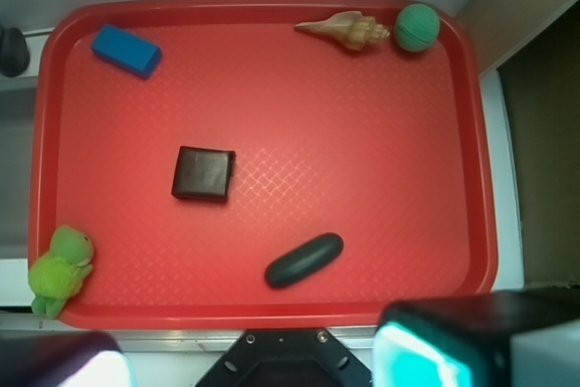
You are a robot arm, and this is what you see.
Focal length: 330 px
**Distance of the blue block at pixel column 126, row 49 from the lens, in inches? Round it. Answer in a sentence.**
The blue block at pixel column 126, row 49 has a depth from the camera of 12 inches.

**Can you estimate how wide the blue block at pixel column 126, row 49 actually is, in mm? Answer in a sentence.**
Edge to edge, the blue block at pixel column 126, row 49 spans 33 millimetres.

